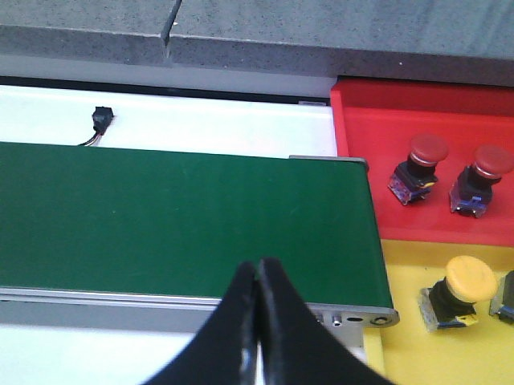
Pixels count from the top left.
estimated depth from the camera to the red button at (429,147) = 16 inches
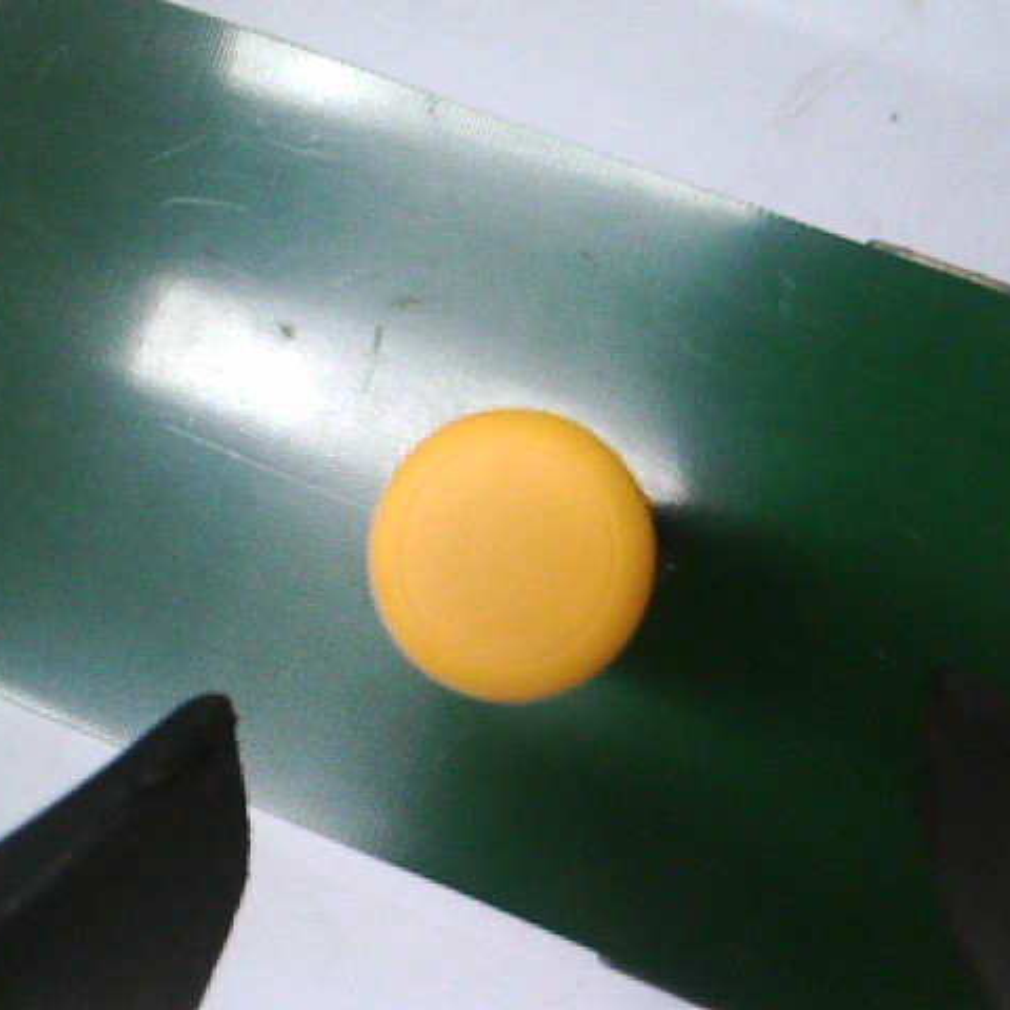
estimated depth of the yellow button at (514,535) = 5 inches
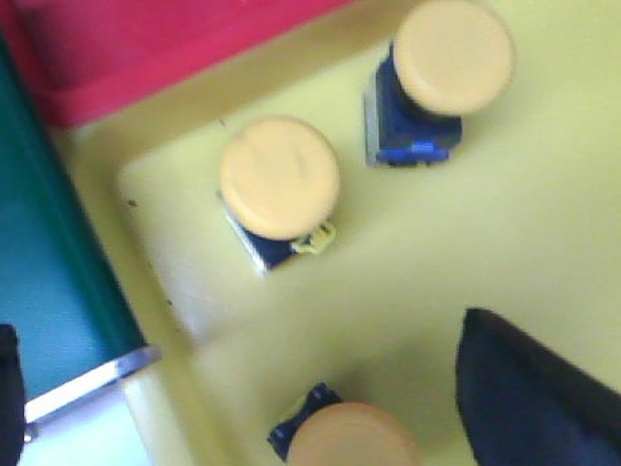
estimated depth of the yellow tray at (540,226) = 11 inches
